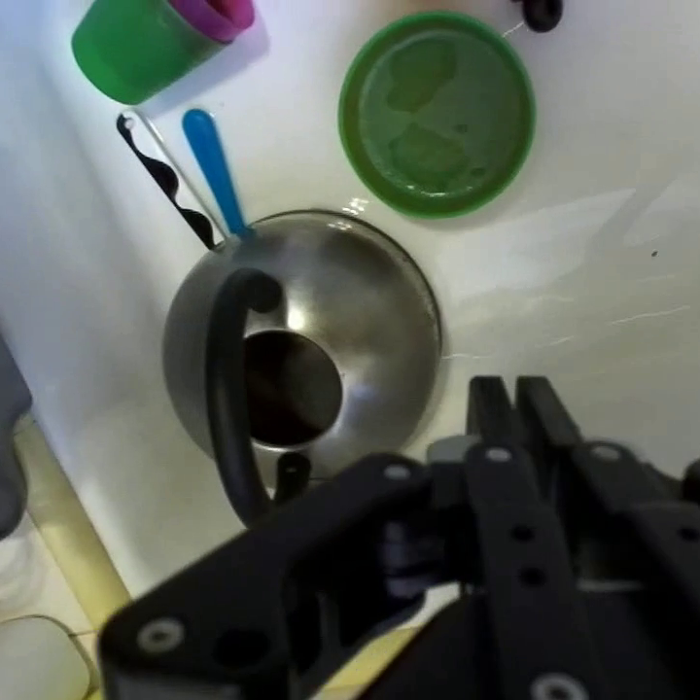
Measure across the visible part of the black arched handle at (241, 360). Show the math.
Actual span: about 12.0 cm
Edge pixels: (234, 509), (246, 268)
Apparent span = sqrt((246 - 234)^2 + (509 - 268)^2) = 241 px
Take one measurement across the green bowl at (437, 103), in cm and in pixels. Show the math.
Actual span: about 11.9 cm
Edge pixels: (339, 114), (534, 114)
Apparent span = 534 - 339 = 195 px
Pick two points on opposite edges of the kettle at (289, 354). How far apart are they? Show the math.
Actual span: about 18.3 cm
Edge pixels: (177, 412), (427, 285)
Apparent span = sqrt((427 - 177)^2 + (412 - 285)^2) = 280 px
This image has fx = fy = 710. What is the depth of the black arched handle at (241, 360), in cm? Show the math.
Depth = focal length * actual span / apparent span = 710 * 12.0 / 241 = 35.4 cm
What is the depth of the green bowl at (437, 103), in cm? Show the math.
Depth = focal length * actual span / apparent span = 710 * 11.9 / 195 = 43.3 cm
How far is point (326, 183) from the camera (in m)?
0.50
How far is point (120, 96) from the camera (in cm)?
46.5
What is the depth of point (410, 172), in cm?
46.6
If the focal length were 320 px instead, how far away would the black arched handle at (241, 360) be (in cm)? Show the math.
Depth = focal length * actual span / apparent span = 320 * 12.0 / 241 = 15.9 cm
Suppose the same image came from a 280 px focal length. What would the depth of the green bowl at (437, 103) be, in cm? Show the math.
Depth = focal length * actual span / apparent span = 280 * 11.9 / 195 = 17.1 cm
